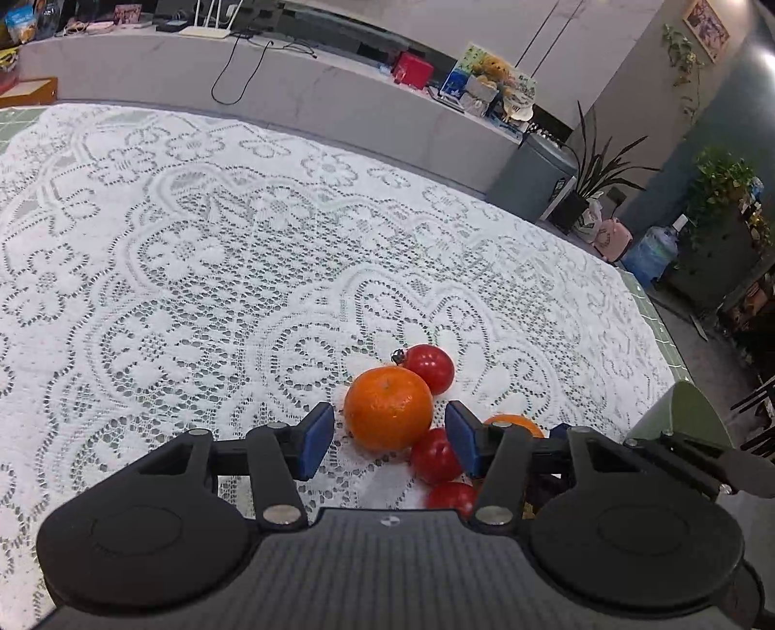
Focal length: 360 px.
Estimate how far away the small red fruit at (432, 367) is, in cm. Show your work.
True size ~ 3.2 cm
Endpoints: (409, 348), (451, 383)
Size in pixels = sqrt((451 - 409)**2 + (383 - 348)**2) = 55 px
Depth = focal length * true size / size in pixels = 360 * 3.2 / 55 = 20.9 cm
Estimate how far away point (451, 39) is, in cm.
119.8
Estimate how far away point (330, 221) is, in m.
0.289
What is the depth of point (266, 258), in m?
0.234
